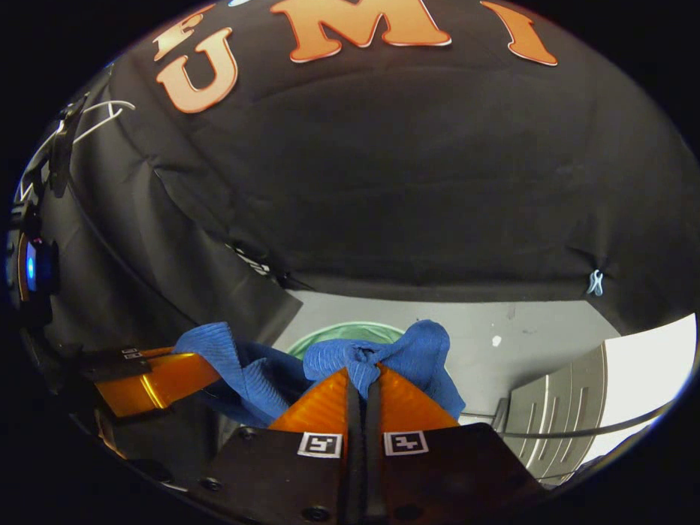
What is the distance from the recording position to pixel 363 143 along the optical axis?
1.813ft

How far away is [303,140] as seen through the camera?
1.848 feet

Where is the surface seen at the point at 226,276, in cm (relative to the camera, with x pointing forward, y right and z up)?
(95.6, -54.3, -6.9)

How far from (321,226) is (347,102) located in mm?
484

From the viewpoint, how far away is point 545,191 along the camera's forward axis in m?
0.518

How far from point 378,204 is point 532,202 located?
19.58 inches

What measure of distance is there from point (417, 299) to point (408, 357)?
3.427ft

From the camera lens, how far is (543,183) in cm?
50.3

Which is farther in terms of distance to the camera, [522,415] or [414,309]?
[414,309]

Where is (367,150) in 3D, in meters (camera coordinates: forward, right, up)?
(0.569, 0.044, 0.334)

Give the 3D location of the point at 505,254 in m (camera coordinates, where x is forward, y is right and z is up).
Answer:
(0.775, 0.585, 0.035)

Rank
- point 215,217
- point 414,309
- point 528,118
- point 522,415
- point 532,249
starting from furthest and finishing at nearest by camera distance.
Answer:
point 414,309 > point 215,217 > point 532,249 > point 522,415 > point 528,118

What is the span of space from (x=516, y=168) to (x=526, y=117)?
0.592 feet

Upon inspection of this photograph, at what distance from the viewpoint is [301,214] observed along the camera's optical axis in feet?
2.625

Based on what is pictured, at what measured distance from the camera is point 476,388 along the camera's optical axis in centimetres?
77.8

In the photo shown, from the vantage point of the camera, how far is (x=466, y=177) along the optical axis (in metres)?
0.576

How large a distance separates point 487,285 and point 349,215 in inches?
27.69

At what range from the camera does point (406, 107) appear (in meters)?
0.450

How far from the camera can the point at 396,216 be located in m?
0.742

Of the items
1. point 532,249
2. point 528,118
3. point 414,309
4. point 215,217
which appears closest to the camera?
point 528,118

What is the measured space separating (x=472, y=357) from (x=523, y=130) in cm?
99.9

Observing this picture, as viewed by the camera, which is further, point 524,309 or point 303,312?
point 303,312

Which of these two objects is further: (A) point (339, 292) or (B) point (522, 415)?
(A) point (339, 292)
